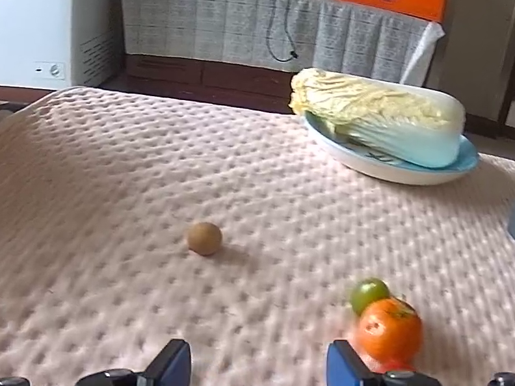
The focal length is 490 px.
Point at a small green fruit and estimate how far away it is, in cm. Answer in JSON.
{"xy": [369, 294], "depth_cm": 29.8}
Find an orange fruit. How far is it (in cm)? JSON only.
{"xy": [389, 329], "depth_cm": 26.5}
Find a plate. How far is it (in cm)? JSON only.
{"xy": [391, 169], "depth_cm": 44.7}
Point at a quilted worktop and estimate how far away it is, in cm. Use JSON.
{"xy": [53, 221], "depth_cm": 35.1}
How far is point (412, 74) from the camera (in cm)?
168.6
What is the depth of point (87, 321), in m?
0.276
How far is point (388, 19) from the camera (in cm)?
159.0
